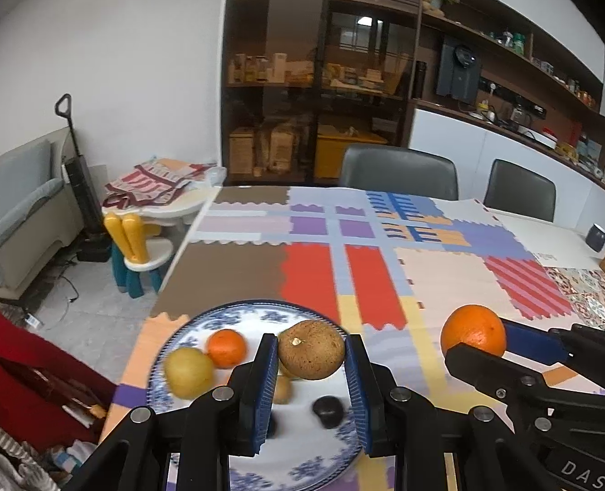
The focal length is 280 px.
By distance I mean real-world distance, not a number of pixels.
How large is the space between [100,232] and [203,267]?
166.9 cm

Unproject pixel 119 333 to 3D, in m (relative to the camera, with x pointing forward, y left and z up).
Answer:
(1.060, 0.865, -0.391)

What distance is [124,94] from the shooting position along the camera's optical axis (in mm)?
1208

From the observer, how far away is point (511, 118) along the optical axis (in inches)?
49.39

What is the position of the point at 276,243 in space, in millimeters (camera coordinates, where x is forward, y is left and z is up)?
(447, 41, 3)

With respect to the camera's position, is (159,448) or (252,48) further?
(252,48)

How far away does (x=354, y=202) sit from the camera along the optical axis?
0.608 meters

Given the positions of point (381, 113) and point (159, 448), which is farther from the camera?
point (381, 113)

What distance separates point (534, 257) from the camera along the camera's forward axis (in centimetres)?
48.0

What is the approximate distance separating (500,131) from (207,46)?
1526mm

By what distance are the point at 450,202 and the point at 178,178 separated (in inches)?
46.18

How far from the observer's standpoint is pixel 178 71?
119.3cm

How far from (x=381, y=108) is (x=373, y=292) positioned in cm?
121.2

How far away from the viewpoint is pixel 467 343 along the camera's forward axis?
4.67 inches

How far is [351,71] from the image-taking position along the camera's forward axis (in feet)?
3.932

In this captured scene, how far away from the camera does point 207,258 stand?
1.319 feet

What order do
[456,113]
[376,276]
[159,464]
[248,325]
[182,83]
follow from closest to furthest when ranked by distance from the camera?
[159,464], [248,325], [376,276], [456,113], [182,83]

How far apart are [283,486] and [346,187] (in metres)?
0.663

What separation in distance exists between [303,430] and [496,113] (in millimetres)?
1913

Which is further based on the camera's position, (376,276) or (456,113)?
(456,113)

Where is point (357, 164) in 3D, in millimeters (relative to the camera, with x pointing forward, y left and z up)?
(699, -140, 214)

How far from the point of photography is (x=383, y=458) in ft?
0.585

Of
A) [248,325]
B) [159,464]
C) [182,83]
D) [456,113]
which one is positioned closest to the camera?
[159,464]
